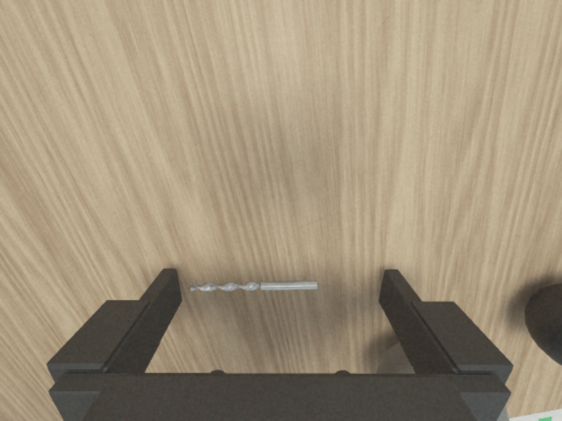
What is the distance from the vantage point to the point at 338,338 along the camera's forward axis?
145 mm

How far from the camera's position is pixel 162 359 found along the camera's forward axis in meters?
0.152

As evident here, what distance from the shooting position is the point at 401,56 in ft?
0.293

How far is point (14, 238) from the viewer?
11.9cm

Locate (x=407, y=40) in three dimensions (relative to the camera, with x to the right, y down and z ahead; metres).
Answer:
(0.047, -0.063, 0.088)

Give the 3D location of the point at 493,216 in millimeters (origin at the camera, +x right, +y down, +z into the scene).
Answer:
(102, 3, 114)

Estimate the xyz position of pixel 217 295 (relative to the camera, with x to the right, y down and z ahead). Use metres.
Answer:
(-0.035, 0.047, 0.132)

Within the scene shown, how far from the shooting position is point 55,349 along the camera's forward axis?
0.488 ft

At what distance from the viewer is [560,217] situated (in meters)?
0.114

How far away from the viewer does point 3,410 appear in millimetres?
172

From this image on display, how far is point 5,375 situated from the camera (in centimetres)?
15.8

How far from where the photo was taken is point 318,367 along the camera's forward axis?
15.4 centimetres
